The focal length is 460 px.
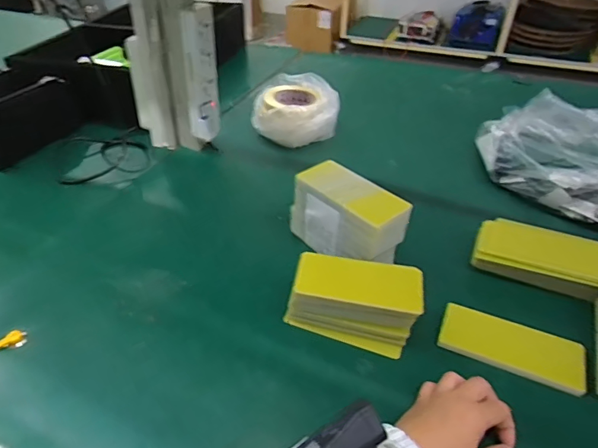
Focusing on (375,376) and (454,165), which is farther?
(454,165)

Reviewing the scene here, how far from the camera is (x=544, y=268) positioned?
600 millimetres

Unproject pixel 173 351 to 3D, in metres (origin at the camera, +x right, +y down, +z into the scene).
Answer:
(-0.150, 0.152, 0.534)

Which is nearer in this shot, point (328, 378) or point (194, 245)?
point (328, 378)

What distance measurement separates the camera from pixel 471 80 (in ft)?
3.78

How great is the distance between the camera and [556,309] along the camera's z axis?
61.2 cm

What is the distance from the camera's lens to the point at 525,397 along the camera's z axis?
0.50 metres

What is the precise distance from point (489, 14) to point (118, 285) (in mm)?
2527

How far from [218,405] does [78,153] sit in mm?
608

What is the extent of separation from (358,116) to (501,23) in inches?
72.38

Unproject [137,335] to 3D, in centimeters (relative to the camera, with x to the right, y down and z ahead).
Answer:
(-20.0, 13.8, 55.1)

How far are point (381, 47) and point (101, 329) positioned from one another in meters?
2.59

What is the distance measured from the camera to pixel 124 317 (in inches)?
22.37

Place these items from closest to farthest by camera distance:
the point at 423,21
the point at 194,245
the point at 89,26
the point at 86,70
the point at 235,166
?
1. the point at 194,245
2. the point at 235,166
3. the point at 86,70
4. the point at 89,26
5. the point at 423,21

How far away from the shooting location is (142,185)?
0.77 m

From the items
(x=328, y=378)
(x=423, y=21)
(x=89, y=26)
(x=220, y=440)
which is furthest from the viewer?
(x=423, y=21)

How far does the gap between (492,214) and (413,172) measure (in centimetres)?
16.9

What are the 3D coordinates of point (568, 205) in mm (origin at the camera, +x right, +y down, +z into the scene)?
(393, -27, 739)

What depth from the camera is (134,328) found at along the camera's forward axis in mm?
558

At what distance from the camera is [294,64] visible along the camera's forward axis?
3.836 feet

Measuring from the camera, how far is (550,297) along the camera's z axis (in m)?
0.62

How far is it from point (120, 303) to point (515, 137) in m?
0.69

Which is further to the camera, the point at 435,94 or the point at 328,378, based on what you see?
the point at 435,94
